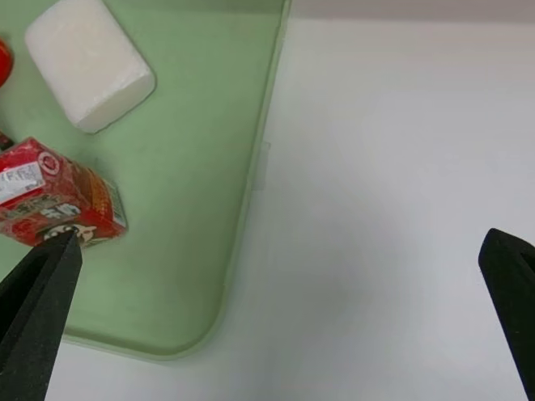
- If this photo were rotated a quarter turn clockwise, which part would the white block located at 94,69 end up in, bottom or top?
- Top.
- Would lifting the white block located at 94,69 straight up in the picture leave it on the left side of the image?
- Yes.
